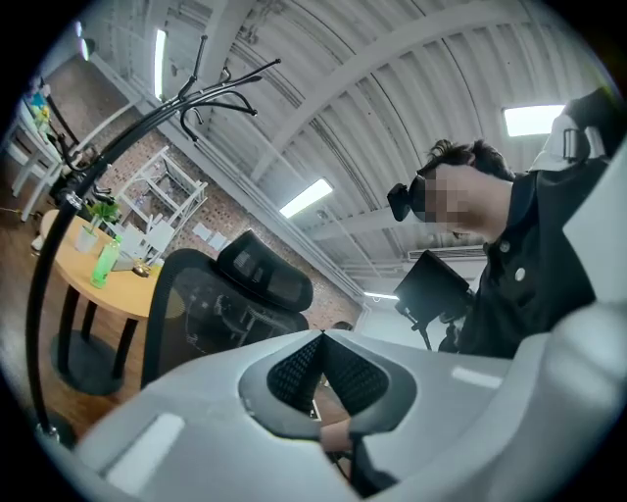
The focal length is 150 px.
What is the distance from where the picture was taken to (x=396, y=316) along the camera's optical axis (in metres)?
3.771

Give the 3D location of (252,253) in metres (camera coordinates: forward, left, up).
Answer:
(0.400, 0.186, 0.003)

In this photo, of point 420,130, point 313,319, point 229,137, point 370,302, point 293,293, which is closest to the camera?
point 293,293

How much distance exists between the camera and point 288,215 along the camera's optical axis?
2.369 metres

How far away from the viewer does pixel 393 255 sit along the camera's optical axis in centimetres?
288.8

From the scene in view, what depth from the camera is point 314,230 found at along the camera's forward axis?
3.306 meters

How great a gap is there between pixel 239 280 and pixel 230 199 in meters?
2.953

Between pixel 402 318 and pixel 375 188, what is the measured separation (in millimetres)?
3538

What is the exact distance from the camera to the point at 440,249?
77.65 inches

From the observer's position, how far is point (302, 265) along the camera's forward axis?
3634 mm

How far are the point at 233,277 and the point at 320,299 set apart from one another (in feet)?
12.409

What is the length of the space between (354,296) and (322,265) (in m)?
1.619

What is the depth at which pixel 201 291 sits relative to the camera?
29.5 centimetres

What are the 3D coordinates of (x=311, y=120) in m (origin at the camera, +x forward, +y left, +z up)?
(1.447, 0.085, 1.647)

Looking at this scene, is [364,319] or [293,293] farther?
[364,319]

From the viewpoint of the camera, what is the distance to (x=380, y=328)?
3.896 metres

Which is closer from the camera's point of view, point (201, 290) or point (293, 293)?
point (201, 290)

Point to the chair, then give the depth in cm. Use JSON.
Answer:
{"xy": [220, 293], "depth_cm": 33.1}
